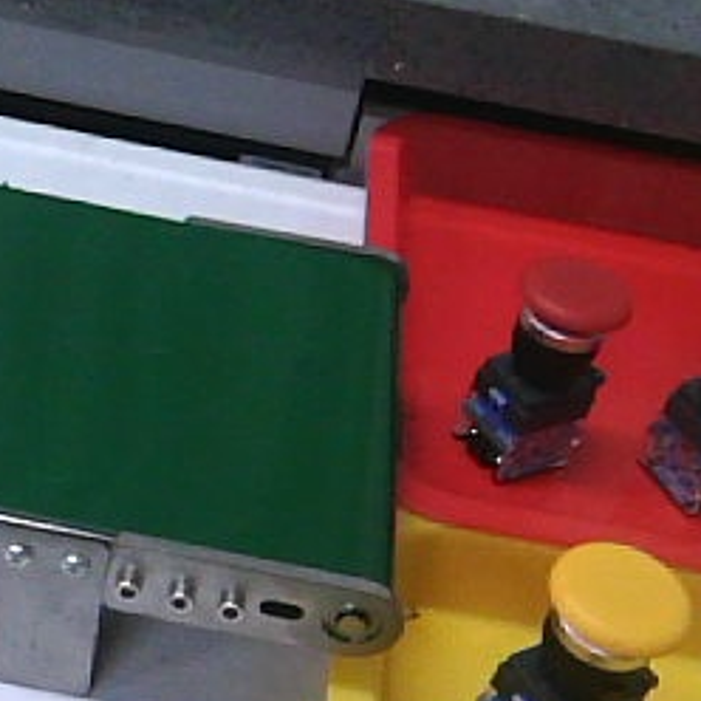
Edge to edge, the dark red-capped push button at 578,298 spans 3.4 cm.
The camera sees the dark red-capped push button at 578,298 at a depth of 46.2 cm.
